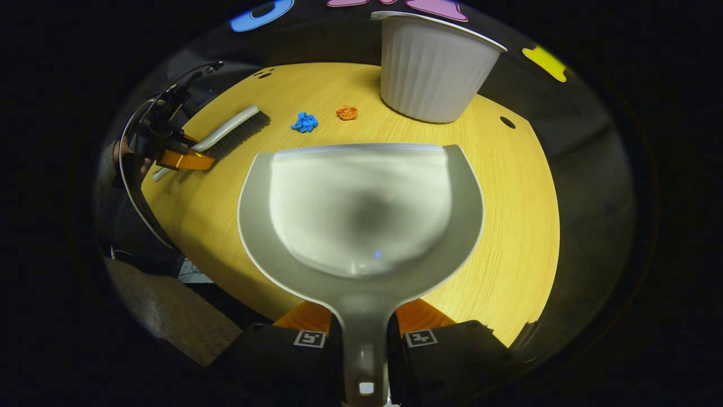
Note to self: check how much farther the broom near (229, 132) is from the camera than the grey-white dustpan near (361, 215). Report lengths in millimetres. Answer in JSON.

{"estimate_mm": 74}

Depth estimate for the blue paper near (305, 121), please. Report lengths in millimetres. Answer in JSON.

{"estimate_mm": 277}

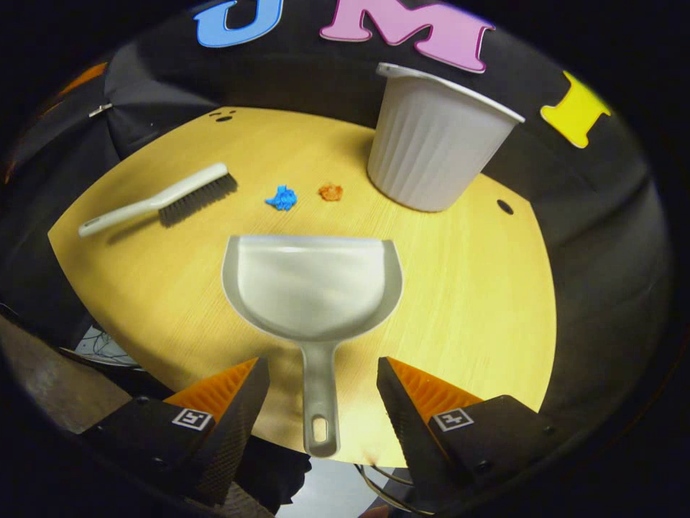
Depth estimate for the white dustpan near (313, 284), please. Report lengths in millimetres. Answer in JSON.

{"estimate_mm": 269}

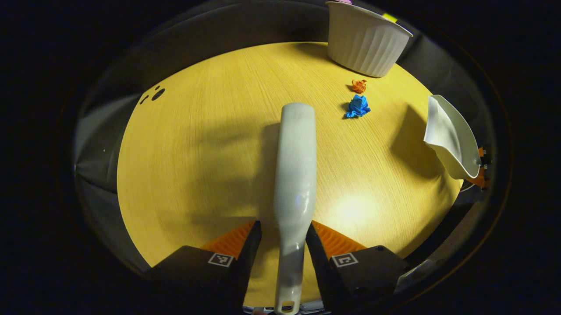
Depth estimate for the blue crumpled paper near (358, 106), please. Report lengths in millimetres. Answer in JSON.

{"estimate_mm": 168}

